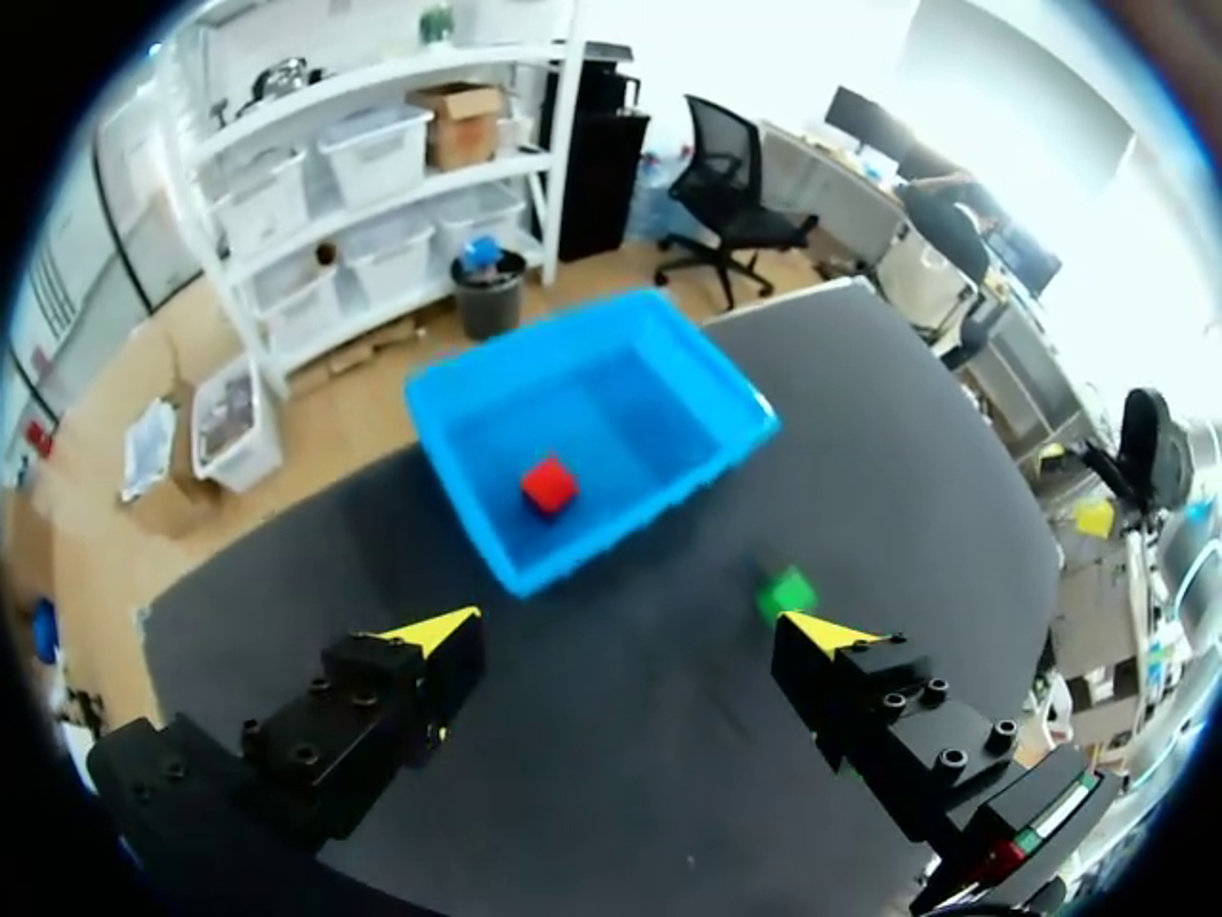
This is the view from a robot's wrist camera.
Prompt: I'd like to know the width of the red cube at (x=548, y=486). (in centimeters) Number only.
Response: 3.5

